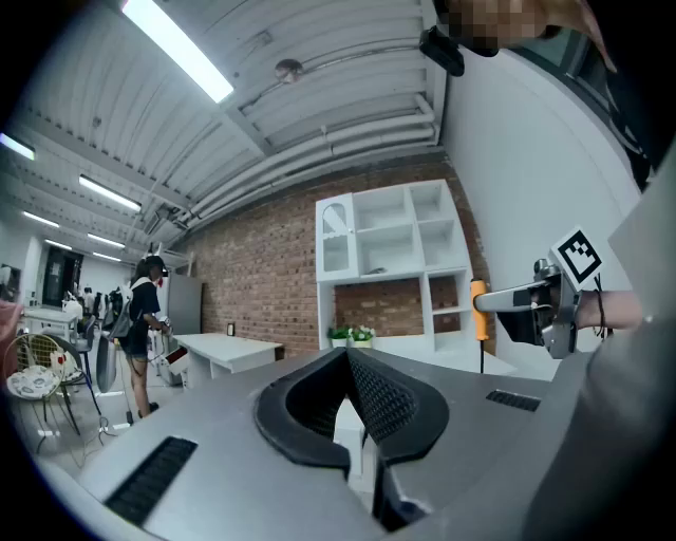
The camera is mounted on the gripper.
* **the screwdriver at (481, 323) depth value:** 0.19 meters.
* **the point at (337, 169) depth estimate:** 1.66 meters.
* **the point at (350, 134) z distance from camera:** 1.17 meters.
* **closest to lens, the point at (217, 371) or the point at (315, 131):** The point at (217, 371).
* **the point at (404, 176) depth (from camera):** 1.40 meters.
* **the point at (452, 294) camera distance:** 1.10 meters.
